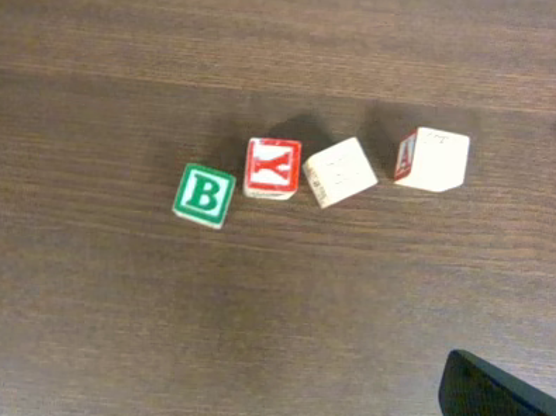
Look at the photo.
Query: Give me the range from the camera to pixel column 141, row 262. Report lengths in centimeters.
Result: 28.4 centimeters
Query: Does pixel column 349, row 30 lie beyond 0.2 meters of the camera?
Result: yes
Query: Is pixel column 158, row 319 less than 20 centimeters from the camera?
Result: no
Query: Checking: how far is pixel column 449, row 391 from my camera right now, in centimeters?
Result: 9.6 centimeters
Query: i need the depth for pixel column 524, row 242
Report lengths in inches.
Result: 12.4 inches
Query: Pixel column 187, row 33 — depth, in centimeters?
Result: 30.8 centimeters
